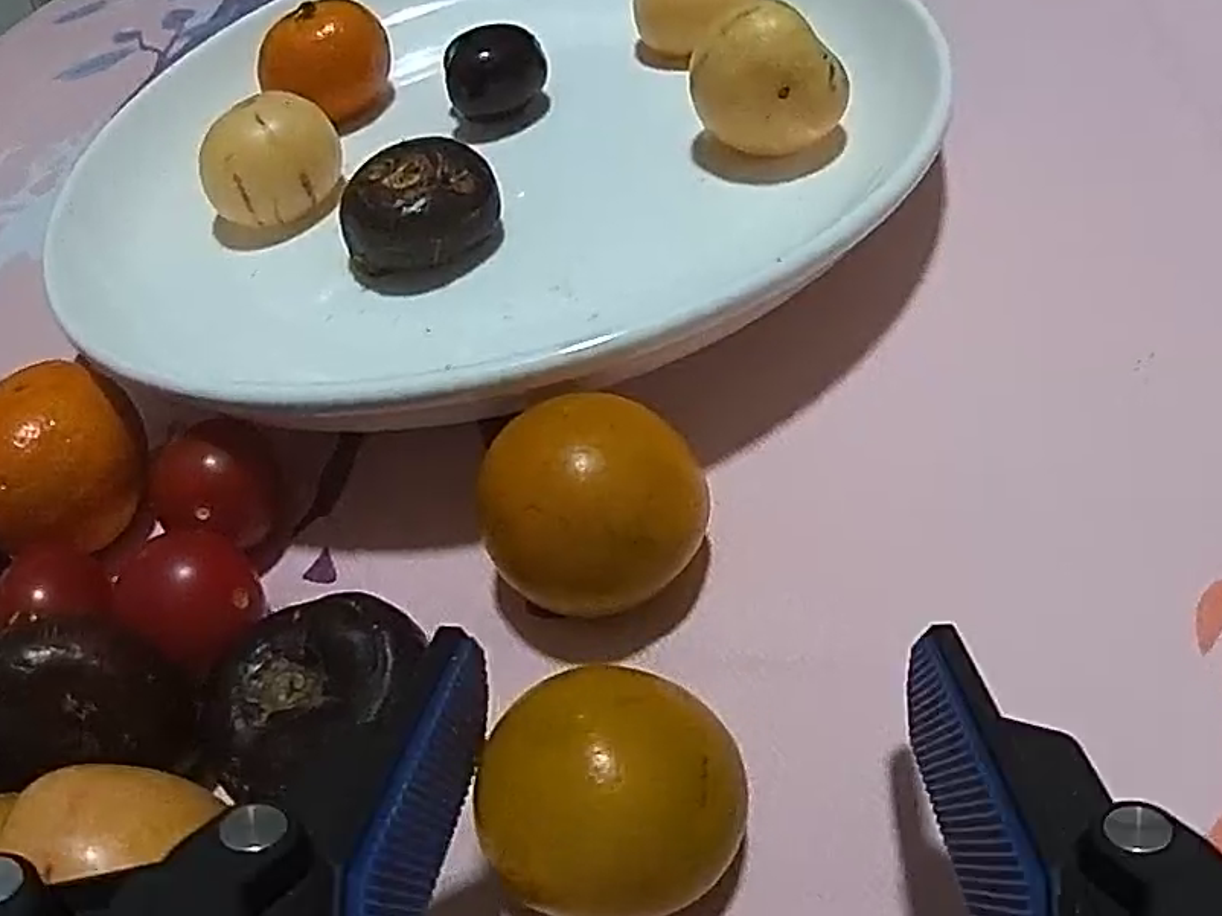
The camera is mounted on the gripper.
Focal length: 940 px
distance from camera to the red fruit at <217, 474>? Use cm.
Relative to the camera, the red fruit at <217, 474> sits at a depth of 16.5 centimetres.
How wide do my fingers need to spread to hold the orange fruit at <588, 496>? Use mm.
The orange fruit at <588, 496> measures 37 millimetres across.
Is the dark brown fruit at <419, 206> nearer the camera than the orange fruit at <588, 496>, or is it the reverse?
When the dark brown fruit at <419, 206> and the orange fruit at <588, 496> are compared by distance to the camera, the closer is the orange fruit.
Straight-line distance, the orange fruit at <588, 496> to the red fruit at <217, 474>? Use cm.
Taking depth into account, the orange fruit at <588, 496> and the red fruit at <217, 474> are 7.9 centimetres apart.
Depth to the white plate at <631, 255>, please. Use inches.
The camera is separated from the white plate at <631, 255> by 8.7 inches.
